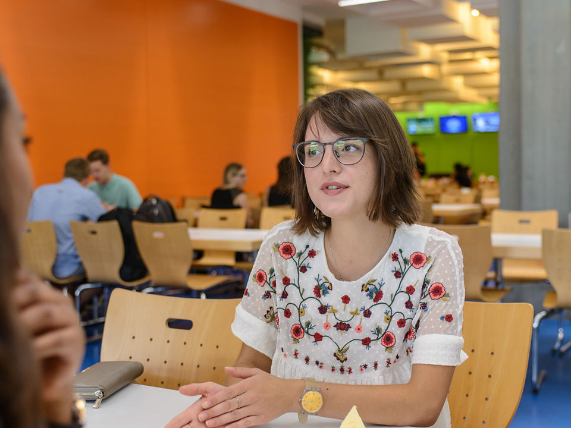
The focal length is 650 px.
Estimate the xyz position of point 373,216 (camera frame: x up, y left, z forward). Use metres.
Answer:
(0.00, -0.21, 1.58)

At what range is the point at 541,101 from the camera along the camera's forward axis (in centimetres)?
509

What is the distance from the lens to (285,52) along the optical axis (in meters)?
11.2

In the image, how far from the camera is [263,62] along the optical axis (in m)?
10.7

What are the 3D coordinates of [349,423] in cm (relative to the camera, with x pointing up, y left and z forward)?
(-35, -11, 111)

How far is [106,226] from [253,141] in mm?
6498

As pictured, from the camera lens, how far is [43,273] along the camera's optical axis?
4552mm

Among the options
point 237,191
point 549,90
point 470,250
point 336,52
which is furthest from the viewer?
point 336,52

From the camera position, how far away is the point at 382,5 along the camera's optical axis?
842cm

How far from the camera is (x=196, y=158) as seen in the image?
9325 millimetres

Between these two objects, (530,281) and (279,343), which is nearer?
(279,343)

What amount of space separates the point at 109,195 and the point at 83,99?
5.51 feet

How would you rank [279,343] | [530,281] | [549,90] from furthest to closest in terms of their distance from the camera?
[549,90] → [530,281] → [279,343]

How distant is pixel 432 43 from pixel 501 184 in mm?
5430

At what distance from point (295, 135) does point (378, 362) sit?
1.98 feet

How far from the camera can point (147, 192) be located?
27.6 feet

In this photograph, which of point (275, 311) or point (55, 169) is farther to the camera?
point (55, 169)

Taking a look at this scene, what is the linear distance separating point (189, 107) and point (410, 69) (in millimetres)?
6316

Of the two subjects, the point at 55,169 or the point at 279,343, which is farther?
the point at 55,169

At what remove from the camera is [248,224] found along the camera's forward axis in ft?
20.2

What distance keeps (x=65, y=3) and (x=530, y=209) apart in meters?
5.32

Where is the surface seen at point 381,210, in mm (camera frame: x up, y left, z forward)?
(8, -230, 1573)

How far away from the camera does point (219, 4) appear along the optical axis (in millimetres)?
9561
